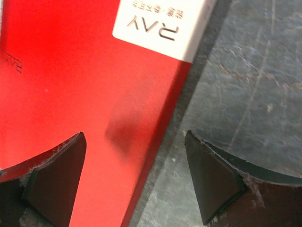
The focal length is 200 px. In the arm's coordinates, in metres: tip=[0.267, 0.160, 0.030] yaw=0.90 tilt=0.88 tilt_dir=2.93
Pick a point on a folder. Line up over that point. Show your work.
Folder: pixel (80, 85)
Where the gripper would land: (137, 136)
Gap right in the picture ~ -0.057 m
Gap up in the picture ~ 0.039 m
Picture right, in the arm's axes = (cos(yaw), sin(yaw)) = (cos(0.90), sin(0.90)) = (0.622, 0.783)
Picture up, in the arm's axes = (-sin(yaw), cos(yaw)) = (-0.783, 0.622)
Move = gap right * picture right + gap up * picture up = -0.057 * (0.622, 0.783) + 0.039 * (-0.783, 0.622) = (-0.066, -0.020) m
New position = tip + move = (0.267, 0.160) + (-0.066, -0.020) = (0.201, 0.140) m
Distance to move = sqrt((-0.066)**2 + (-0.020)**2) = 0.069 m
Lined up already (within 0.02 m)? 0.069 >= 0.02, so no
